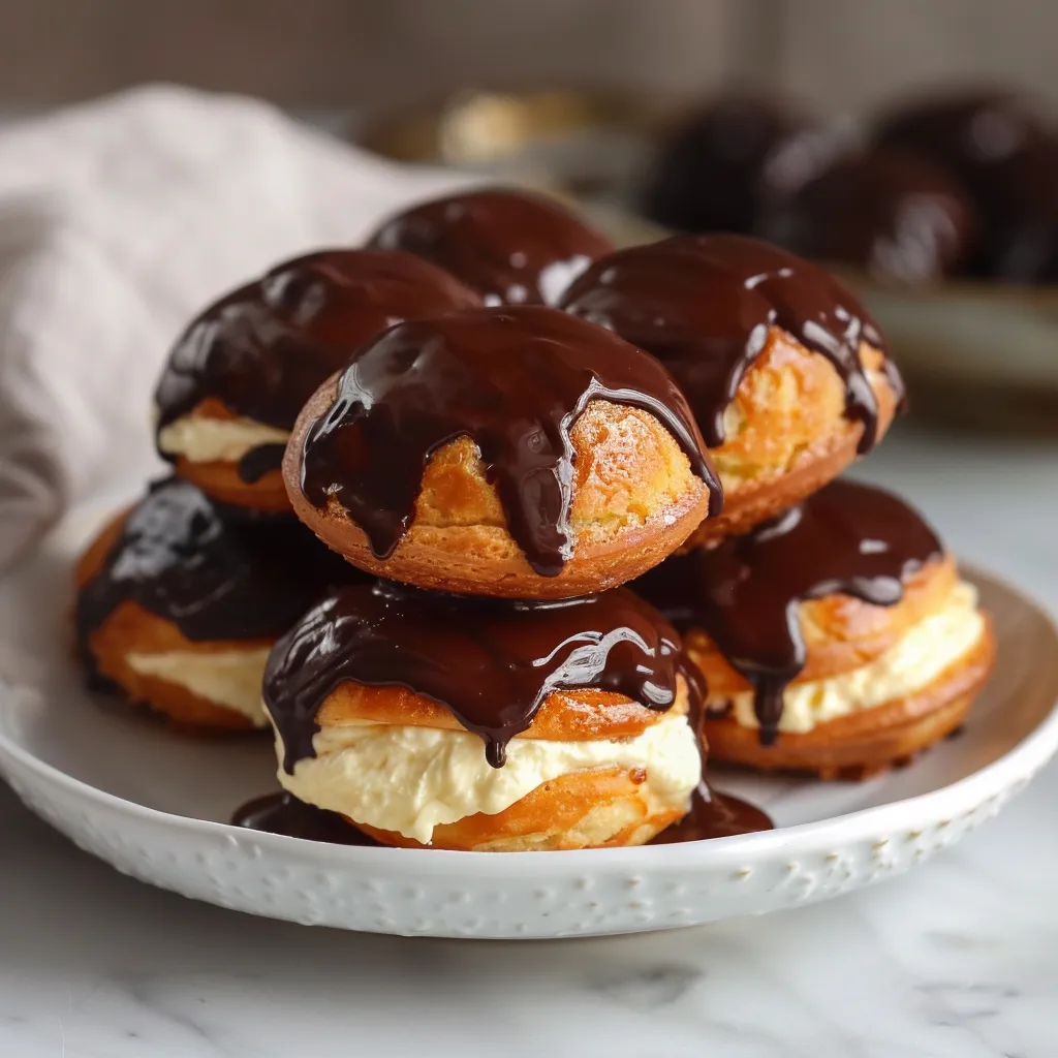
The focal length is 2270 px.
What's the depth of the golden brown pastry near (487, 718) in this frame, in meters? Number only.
0.375
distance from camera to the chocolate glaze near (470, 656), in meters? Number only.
0.380
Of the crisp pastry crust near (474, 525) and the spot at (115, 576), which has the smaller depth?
crisp pastry crust near (474, 525)
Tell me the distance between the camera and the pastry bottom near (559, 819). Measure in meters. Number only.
0.385
